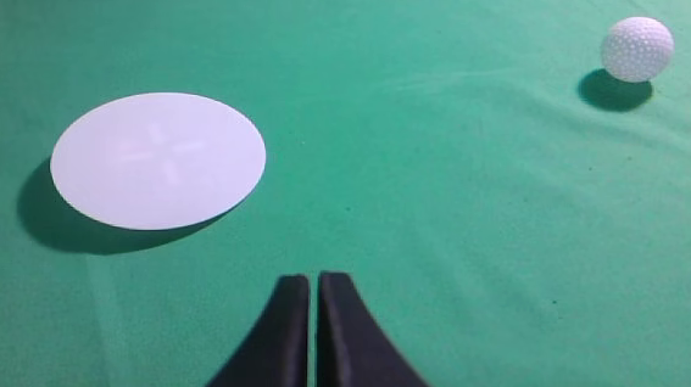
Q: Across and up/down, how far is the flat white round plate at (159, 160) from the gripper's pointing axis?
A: 8.5 centimeters to the left and 4.6 centimeters down
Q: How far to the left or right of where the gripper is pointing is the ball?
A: 19.0 centimeters to the right
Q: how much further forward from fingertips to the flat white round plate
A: approximately 21.3 centimeters
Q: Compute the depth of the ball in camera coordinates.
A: approximately 35.5 centimeters
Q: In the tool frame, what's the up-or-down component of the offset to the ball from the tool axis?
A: 0.8 centimeters up
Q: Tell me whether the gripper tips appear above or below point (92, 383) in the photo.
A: above
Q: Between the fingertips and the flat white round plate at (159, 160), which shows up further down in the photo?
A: the fingertips
